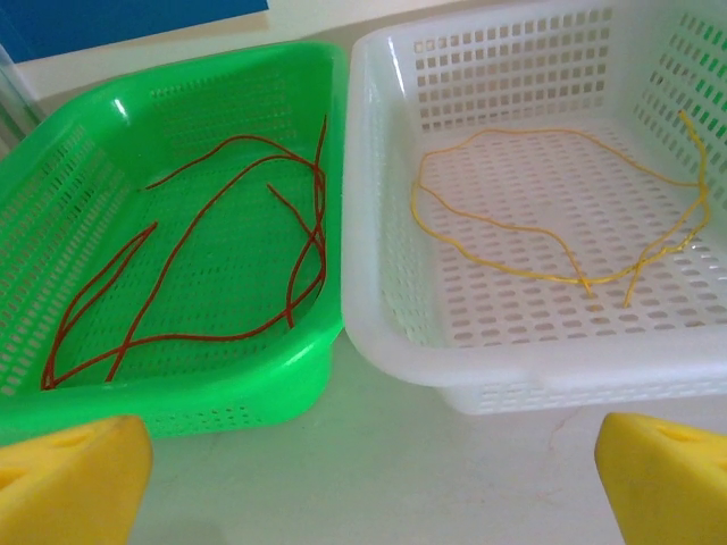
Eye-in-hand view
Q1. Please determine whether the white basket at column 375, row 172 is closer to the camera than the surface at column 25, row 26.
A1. yes

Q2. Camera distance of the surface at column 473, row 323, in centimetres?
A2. 27.1

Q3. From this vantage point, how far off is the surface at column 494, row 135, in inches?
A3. 16.2

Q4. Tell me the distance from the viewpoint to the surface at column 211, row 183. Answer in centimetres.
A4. 44.0

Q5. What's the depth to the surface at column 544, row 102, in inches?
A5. 15.9

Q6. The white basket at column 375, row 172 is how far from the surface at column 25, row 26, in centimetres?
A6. 39.3

